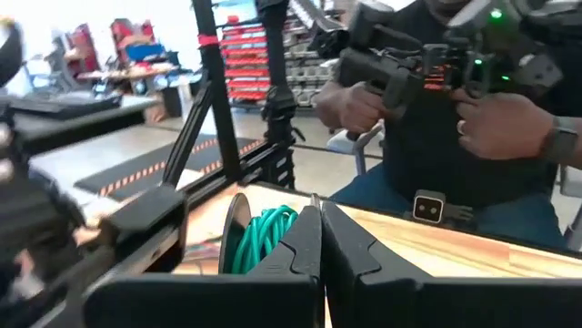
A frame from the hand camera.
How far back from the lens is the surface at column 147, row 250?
The z-distance from the camera to the surface at column 147, row 250 is 0.137 meters.
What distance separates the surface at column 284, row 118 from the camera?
From the lens, the surface at column 284, row 118 is about 0.844 meters away.
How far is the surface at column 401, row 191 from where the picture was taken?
Looking through the camera, the surface at column 401, row 191 is about 0.799 meters away.
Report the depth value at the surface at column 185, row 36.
Seen from the camera, the surface at column 185, row 36 lies at a depth of 4.543 meters.
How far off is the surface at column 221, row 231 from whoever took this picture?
The depth of the surface at column 221, row 231 is 0.528 meters.
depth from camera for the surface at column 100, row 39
In this image, the depth of the surface at column 100, row 39 is roughly 4.194 meters.
